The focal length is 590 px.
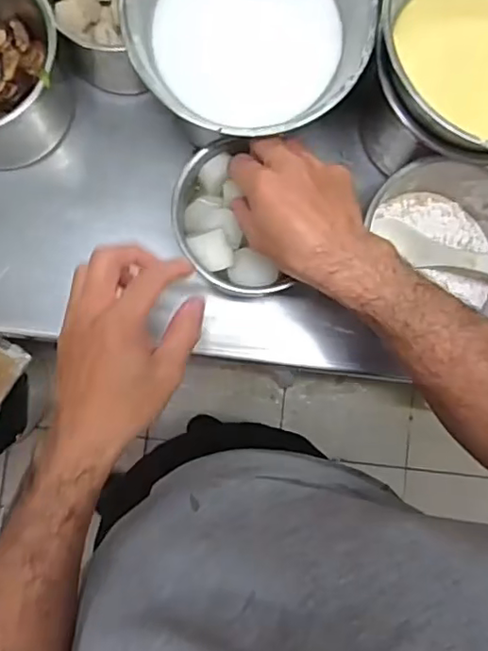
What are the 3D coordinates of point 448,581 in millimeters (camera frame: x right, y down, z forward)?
(78, 98, 223)

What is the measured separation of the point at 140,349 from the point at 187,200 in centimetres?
17.8

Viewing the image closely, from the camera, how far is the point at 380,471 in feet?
4.650

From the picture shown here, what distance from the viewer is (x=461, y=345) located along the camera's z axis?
1.187 ft

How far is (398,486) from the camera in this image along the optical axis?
141.1cm

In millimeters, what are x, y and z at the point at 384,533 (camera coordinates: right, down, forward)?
(63, 94, 263)

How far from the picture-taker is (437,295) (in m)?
0.372

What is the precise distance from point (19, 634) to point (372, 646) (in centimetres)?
21.2

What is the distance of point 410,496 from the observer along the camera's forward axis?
140.6cm

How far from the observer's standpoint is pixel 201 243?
44.4 centimetres

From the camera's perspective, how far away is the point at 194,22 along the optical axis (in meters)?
0.437

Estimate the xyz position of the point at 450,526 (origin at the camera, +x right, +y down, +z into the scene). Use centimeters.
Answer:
(9.2, 9.0, 25.9)

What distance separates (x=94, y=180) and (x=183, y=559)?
13.67 inches

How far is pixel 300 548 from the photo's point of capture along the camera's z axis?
273 mm

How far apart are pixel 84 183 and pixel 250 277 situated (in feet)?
0.608

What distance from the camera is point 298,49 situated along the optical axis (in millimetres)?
441
